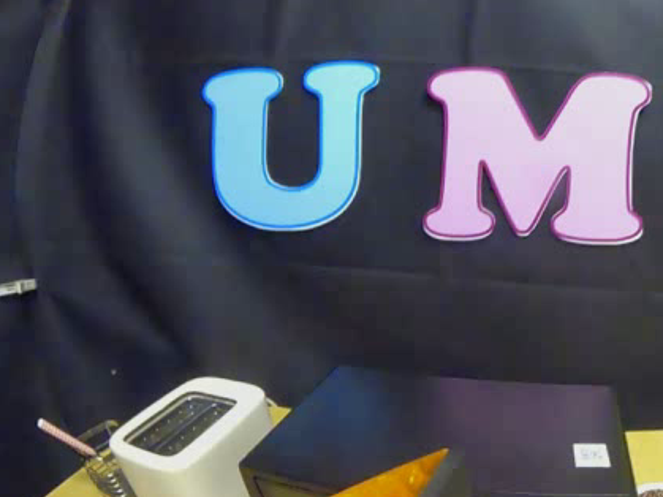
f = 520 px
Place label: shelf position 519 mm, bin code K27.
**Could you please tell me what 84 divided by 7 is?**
It is 12.

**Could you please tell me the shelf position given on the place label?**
The shelf position given on the label is 519 mm.

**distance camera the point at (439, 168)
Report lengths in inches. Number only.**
34.2

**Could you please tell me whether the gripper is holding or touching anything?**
The gripper doesn't appear to be holding anything that can be clearly seen.

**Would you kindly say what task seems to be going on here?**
No clear task is visible yet.

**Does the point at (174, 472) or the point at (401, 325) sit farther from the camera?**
point at (401, 325)

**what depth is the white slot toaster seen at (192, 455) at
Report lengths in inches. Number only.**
19.6

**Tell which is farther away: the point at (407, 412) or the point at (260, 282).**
point at (260, 282)

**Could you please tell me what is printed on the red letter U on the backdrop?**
The U is blue, with nothing printed on it.

